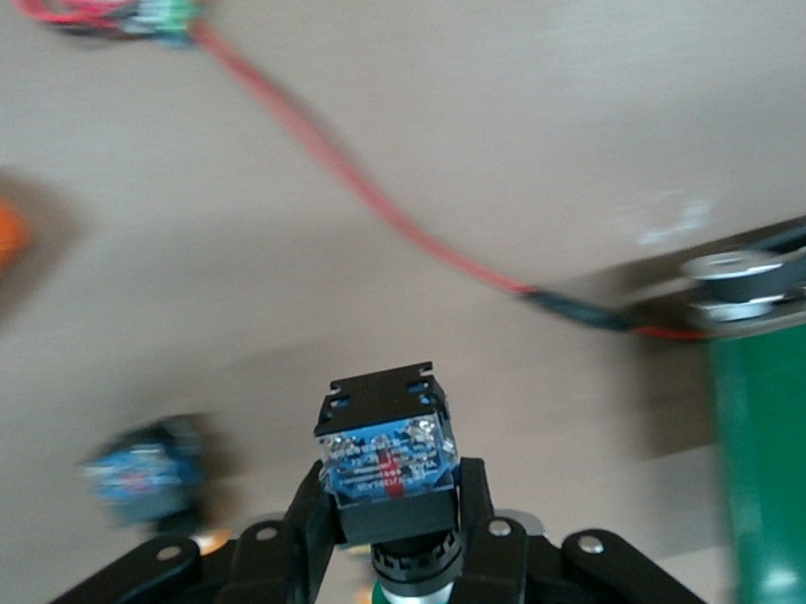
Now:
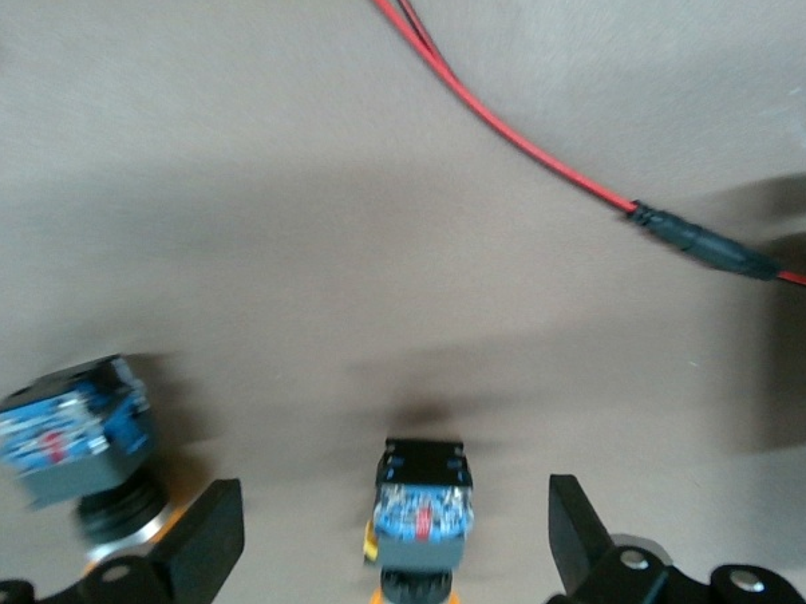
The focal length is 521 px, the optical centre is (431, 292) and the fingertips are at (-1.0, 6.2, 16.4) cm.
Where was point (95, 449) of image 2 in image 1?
[162, 482]
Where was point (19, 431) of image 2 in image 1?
[105, 472]
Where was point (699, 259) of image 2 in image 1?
[579, 322]
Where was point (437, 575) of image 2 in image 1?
[435, 537]
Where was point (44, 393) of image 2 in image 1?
[123, 444]
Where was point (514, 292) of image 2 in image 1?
[450, 350]
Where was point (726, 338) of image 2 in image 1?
[609, 376]
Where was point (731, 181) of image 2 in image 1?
[592, 267]
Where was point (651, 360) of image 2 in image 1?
[558, 395]
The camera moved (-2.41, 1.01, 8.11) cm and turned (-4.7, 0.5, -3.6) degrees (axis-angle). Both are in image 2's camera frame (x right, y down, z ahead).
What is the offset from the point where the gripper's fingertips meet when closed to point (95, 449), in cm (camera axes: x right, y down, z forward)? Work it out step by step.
In image 1: (162, 482)
Lens distortion: small
Without the rotation = (162, 482) rotated by (4.7, -0.5, 3.6) degrees = (153, 419)
Shift in x = 153 - 95 = 58 px
Pixels from centre = 153 - 431 = -278 px
Depth = (focal length * move right - pixels from centre * move ahead) / shift = (521 * (-2.41) - (-278) * 8.11) / 58 = (-1255.61 - (-2254.58)) / 58 = 998.97 / 58 = 17.2 cm
Right of the camera: about -11.3 cm
Down from the camera: about 5.2 cm
From the fingertips = (right, down, depth) - fingertips = (-11.3, 5.2, 17.2) - (-1.0, 6.2, 16.4) = (-10.3, -1.0, 0.8) cm
Is that point where the fingertips would close? no
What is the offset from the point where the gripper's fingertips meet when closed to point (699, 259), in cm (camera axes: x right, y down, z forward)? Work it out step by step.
In image 1: (579, 322)
Lens distortion: small
Without the rotation = (579, 322) rotated by (4.7, -0.5, 3.6) degrees = (573, 288)
Shift in x = 573 - 699 = -126 px
Pixels from centre = 573 - 431 = 142 px
Depth = (focal length * move right - pixels from centre * move ahead) / shift = (521 * (-2.41) - 142 * 8.11) / (-126) = (-1255.61 - 1151.62) / (-126) = -2407.23 / (-126) = 19.1 cm
Right of the camera = (x - centre x) * depth / focal length = (699 - 431) * 19.1 / 521 = 9.8 cm
Down from the camera = (y - centre y) * depth / focal length = (259 - 292) * 19.1 / 521 = -1.2 cm
From the fingertips = (right, down, depth) - fingertips = (9.8, -1.2, 19.1) - (-1.0, 6.2, 16.4) = (10.8, -7.4, 2.7) cm
Is that point where the fingertips would close? no
